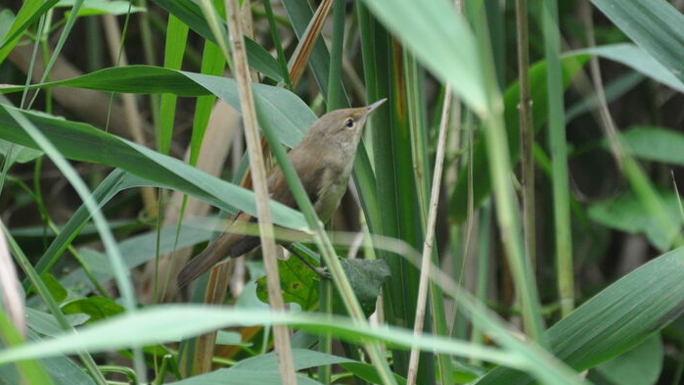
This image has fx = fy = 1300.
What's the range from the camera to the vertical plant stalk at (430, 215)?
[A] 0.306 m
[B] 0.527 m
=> [B] 0.527 m
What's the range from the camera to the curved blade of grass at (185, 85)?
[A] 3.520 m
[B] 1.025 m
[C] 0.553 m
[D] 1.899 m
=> [C] 0.553 m
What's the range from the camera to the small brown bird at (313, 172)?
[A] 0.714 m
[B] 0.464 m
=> [A] 0.714 m
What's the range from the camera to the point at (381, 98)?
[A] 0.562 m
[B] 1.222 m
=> [A] 0.562 m
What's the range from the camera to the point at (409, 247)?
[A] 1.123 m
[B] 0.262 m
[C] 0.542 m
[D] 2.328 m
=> [C] 0.542 m
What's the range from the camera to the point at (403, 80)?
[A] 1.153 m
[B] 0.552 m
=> [B] 0.552 m
